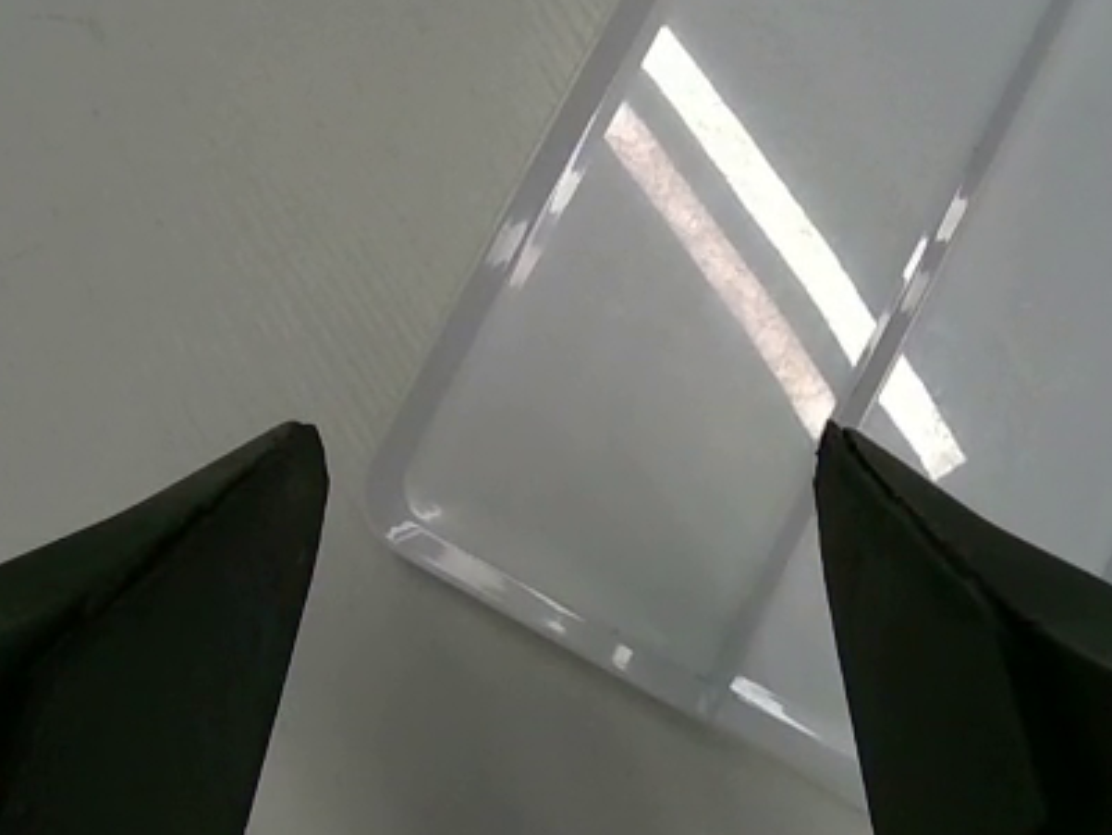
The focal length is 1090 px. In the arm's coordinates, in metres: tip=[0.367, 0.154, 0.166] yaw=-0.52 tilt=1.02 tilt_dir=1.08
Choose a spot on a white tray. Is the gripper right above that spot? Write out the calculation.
White tray: pixel (1030, 123)
Where the gripper would land: (614, 466)
Offset right in the picture ≈ 0.114 m
Offset up in the picture ≈ 0.094 m
Picture right, in the arm's axes = (cos(yaw), sin(yaw)) = (cos(-0.52), sin(-0.52)) = (0.868, -0.497)
Picture up, in the arm's axes = (-sin(yaw), cos(yaw)) = (0.497, 0.868)
Move = offset right × picture right + offset up × picture up = 0.114 × (0.868, -0.497) + 0.094 × (0.497, 0.868) = (0.146, 0.025) m
Target = tip + move = (0.367, 0.154) + (0.146, 0.025) = (0.513, 0.179) m
Length of the move = √(0.146² + 0.025²) = 0.148 m
Lined up (within 0.02 m)? 0.148 ≥ 0.02, so no
